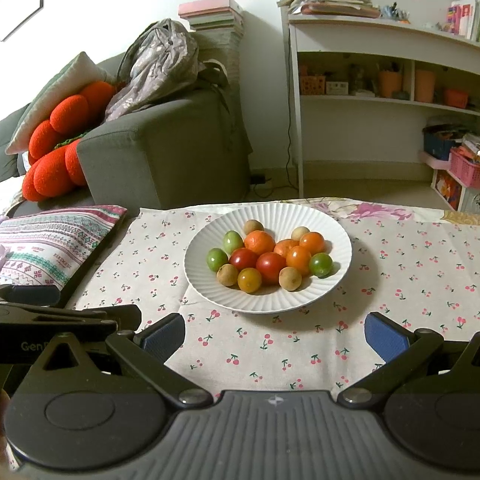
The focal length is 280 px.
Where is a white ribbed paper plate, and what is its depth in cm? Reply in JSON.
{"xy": [279, 219], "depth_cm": 42.0}
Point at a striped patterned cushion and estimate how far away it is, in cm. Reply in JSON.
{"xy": [49, 244], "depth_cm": 36.8}
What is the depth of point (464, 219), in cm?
43.9
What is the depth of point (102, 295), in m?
0.361
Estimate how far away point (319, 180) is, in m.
1.362
